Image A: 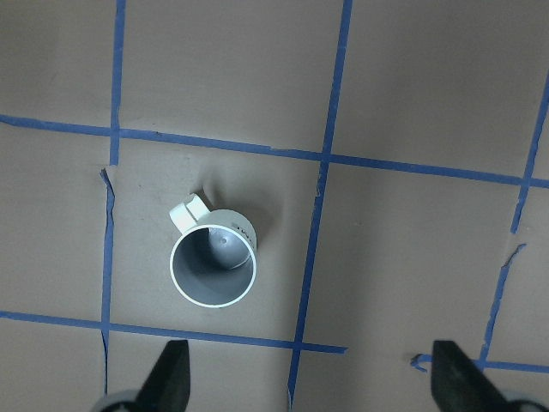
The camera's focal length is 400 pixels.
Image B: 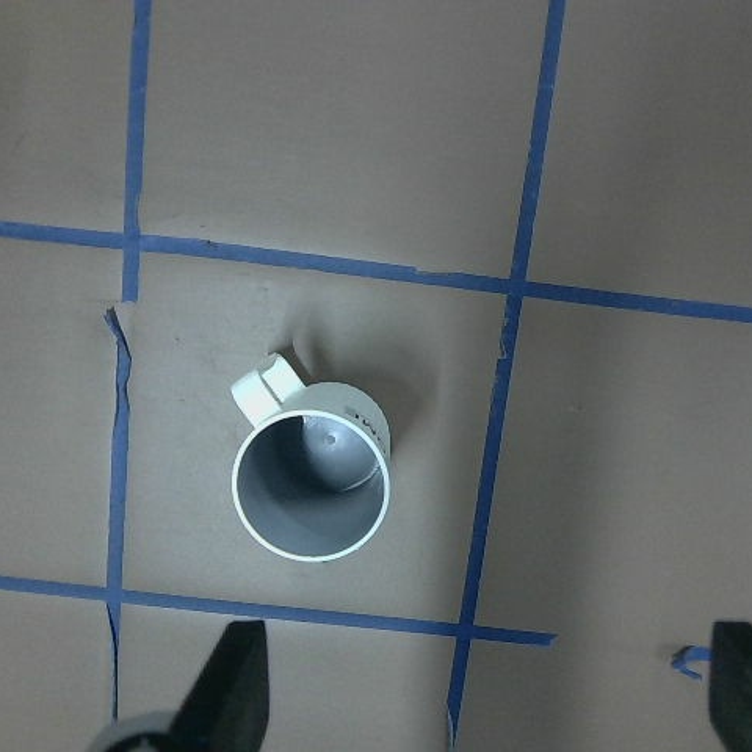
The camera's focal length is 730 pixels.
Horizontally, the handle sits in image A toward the left.
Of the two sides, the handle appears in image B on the left.
